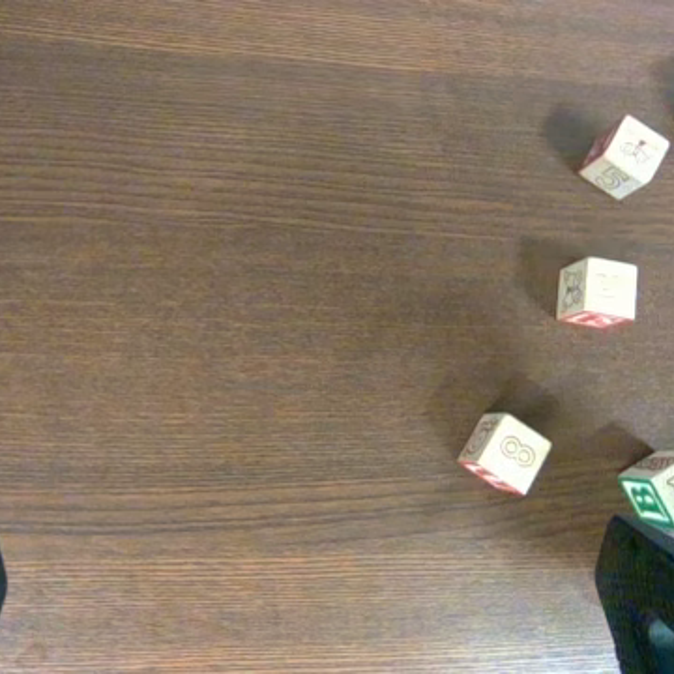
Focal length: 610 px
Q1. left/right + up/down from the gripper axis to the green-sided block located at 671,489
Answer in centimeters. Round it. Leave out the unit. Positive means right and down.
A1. (19, 14)

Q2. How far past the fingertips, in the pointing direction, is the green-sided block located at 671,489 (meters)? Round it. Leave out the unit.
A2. 0.18

